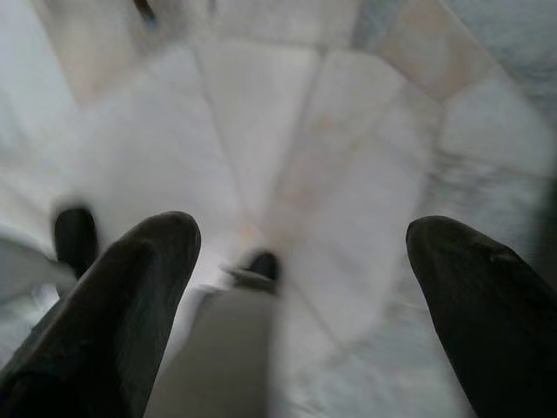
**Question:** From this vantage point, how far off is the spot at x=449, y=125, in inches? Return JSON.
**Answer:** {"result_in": 23.8}

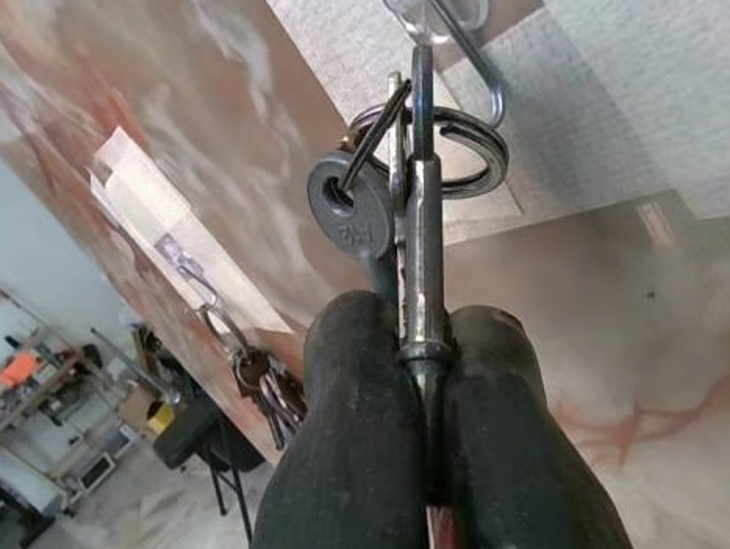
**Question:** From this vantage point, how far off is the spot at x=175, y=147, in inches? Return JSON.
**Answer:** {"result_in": 9.7}

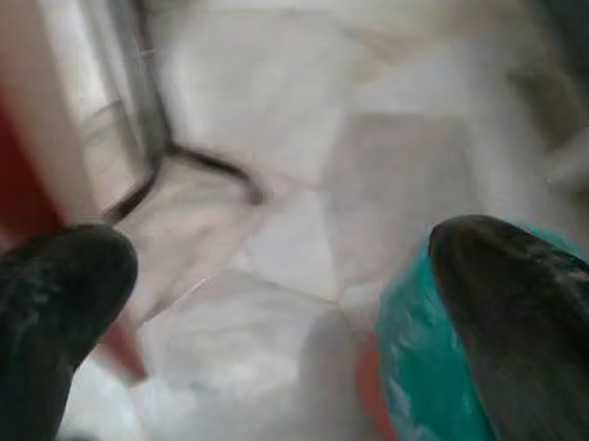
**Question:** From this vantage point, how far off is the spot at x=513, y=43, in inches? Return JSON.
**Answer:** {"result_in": 36.2}

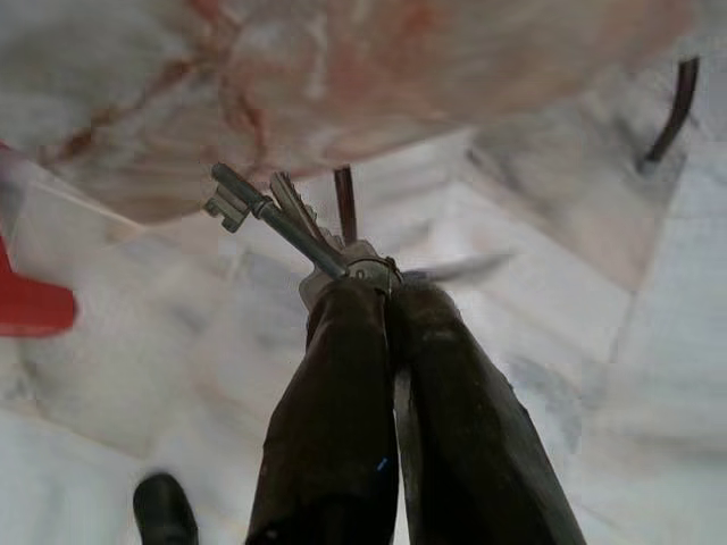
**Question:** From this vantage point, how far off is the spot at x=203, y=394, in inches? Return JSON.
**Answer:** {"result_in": 25.3}

